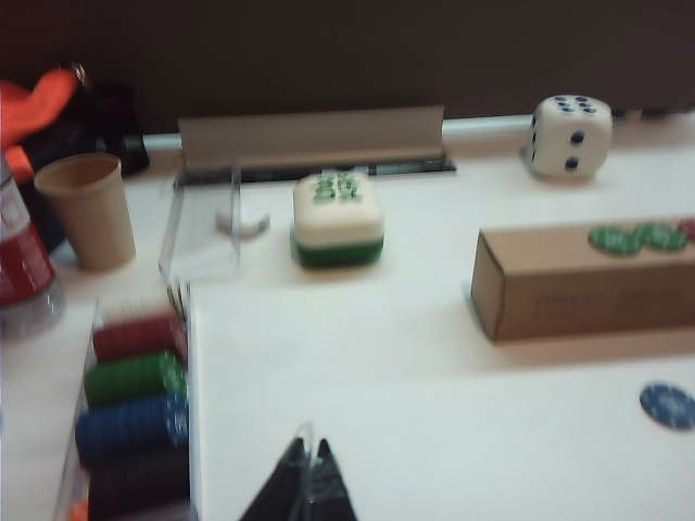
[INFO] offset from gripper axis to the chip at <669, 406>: 23 centimeters right and 18 centimeters down.
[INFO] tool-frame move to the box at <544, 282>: 15 centimeters right, 11 centimeters down and 25 centimeters forward.
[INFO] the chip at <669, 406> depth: 35 centimeters.
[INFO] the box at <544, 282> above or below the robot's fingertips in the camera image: Above.
